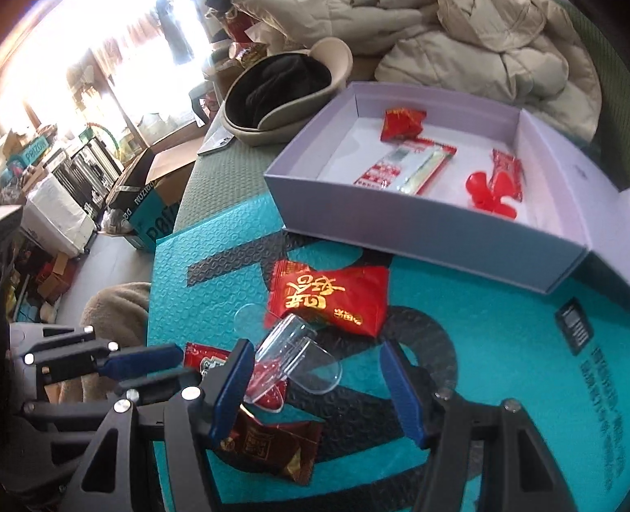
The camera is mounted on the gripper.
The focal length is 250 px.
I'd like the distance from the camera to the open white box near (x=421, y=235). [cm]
The depth is 14.5 centimetres.
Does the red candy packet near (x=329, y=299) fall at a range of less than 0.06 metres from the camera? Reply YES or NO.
NO.
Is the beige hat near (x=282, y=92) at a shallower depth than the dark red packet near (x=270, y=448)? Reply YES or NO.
NO.
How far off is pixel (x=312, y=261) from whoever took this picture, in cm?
Pixel (x=312, y=261) sits about 18.8 centimetres away.
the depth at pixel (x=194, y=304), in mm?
Somewhere near 188 millimetres.
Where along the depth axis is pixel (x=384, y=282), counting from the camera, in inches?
Around 6.3 inches.
